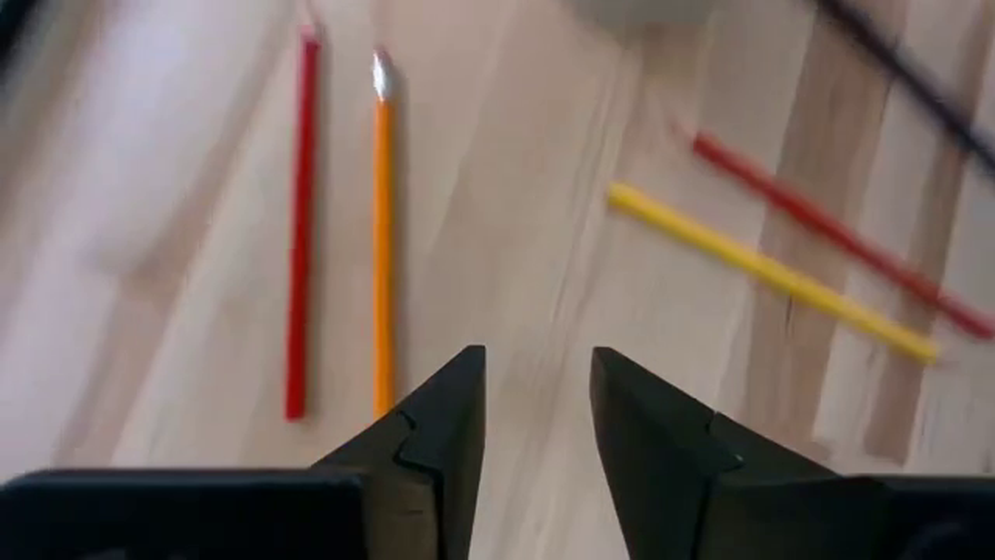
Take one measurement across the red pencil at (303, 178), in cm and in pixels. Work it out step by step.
Real span: about 16.4 cm
Edge pixels: (294, 421), (310, 32)
Apparent span = sqrt((310 - 294)^2 + (421 - 32)^2) = 389 px
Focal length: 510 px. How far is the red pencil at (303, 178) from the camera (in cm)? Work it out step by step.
Depth = focal length * real span / apparent span = 510 * 16.4 / 389 = 21.5 cm
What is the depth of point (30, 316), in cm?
19.3
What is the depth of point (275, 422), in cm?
19.7
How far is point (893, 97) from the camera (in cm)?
24.0
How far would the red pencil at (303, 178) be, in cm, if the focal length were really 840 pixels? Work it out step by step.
Depth = focal length * real span / apparent span = 840 * 16.4 / 389 = 35.4 cm
